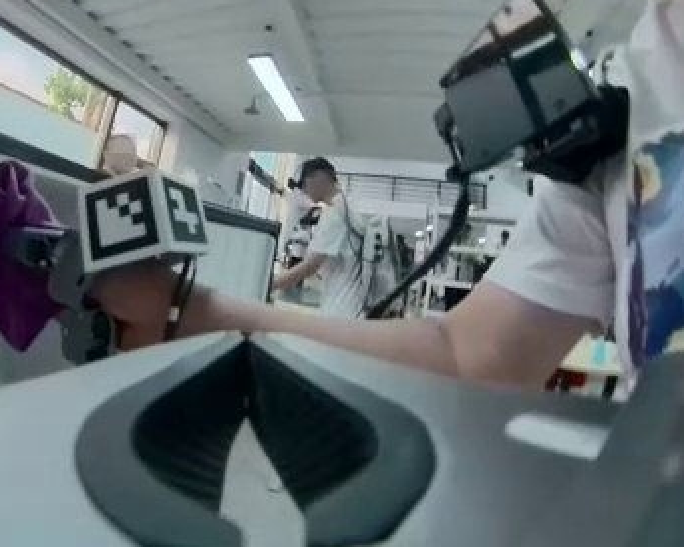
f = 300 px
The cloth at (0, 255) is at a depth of 15.5cm.
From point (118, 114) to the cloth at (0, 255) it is 366.8cm.
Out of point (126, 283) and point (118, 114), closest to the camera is point (126, 283).
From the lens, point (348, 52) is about 218.7cm away.
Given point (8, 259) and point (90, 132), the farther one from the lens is point (90, 132).
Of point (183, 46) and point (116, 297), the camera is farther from point (183, 46).
